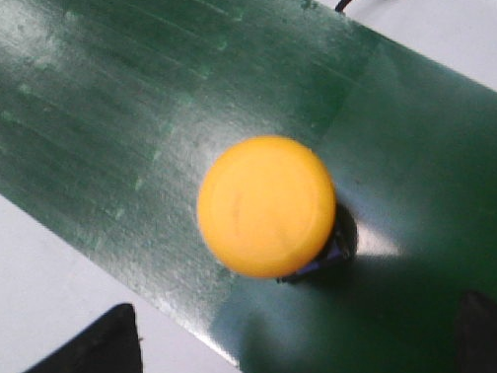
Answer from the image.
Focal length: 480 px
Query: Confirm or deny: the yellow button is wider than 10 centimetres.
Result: nope
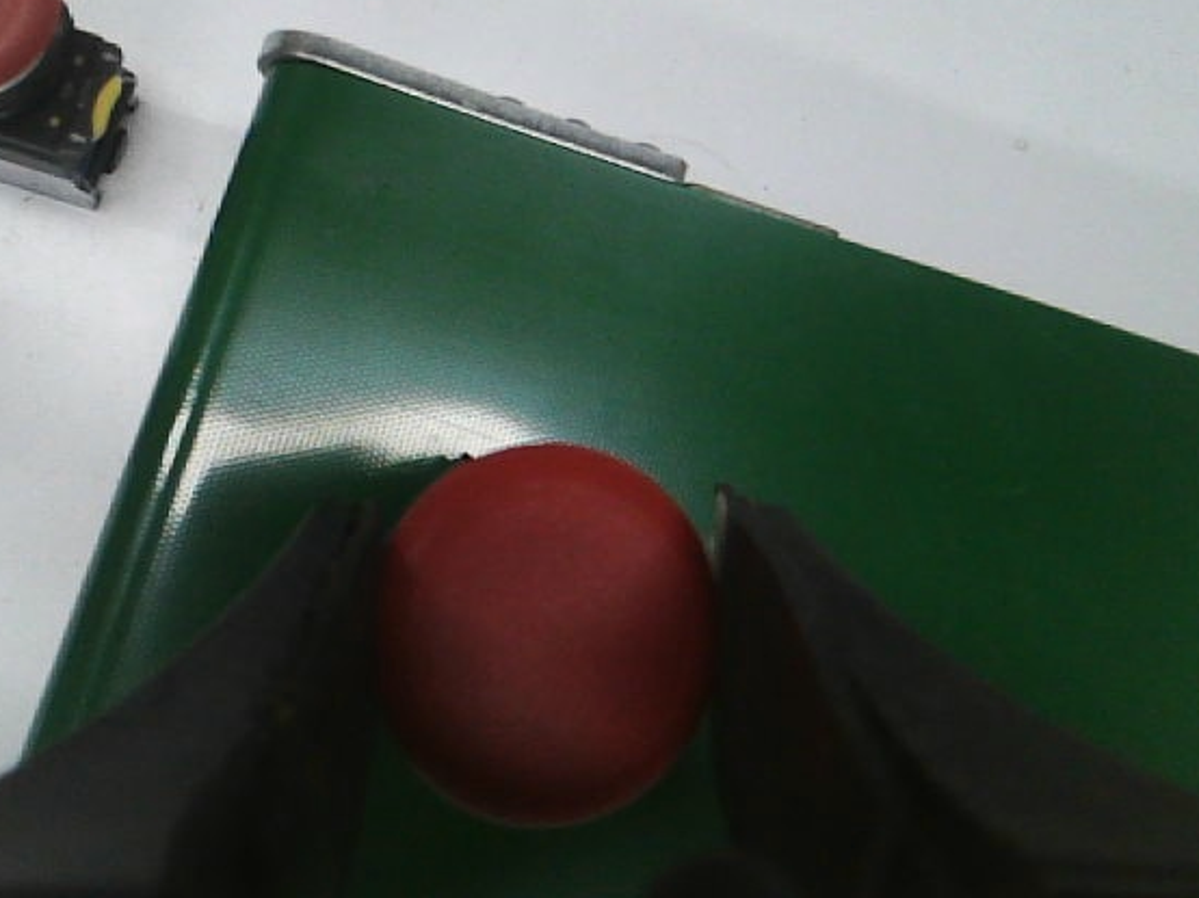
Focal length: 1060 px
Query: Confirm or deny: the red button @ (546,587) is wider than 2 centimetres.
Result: yep
